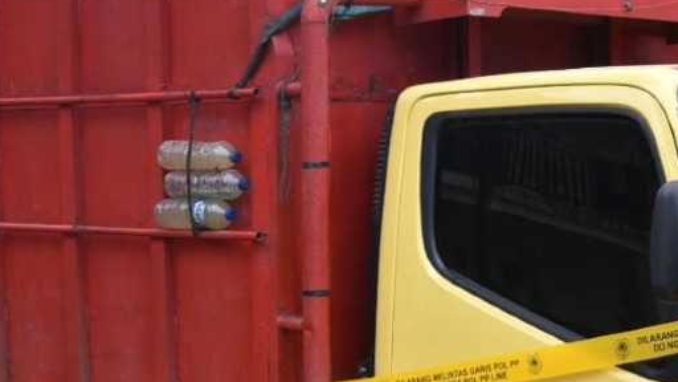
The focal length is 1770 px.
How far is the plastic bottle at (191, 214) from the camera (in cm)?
520.3
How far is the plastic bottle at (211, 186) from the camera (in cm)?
517.6
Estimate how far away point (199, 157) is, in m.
5.199
